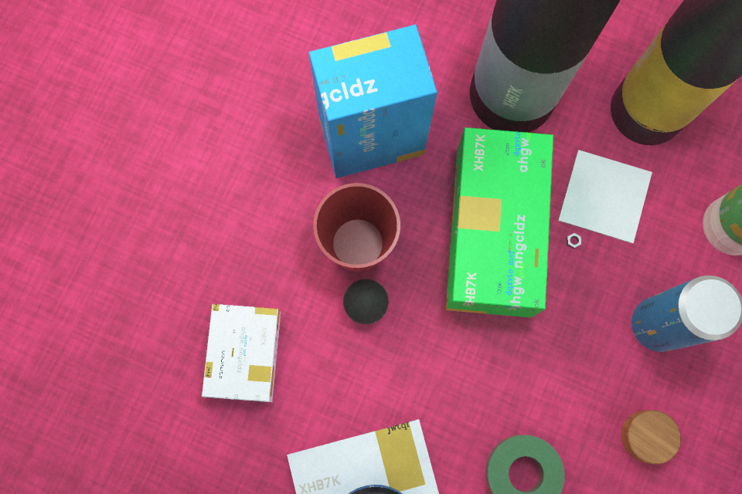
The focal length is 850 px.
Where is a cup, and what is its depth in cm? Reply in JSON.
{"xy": [356, 226], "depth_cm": 83.1}
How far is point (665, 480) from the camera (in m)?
0.79
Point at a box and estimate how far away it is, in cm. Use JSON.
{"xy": [374, 99], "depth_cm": 68.3}
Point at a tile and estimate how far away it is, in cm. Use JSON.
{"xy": [605, 196], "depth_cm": 83.9}
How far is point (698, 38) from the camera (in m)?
0.66
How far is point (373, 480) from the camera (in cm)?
77.7
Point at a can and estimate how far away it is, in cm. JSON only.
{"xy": [688, 315], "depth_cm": 68.5}
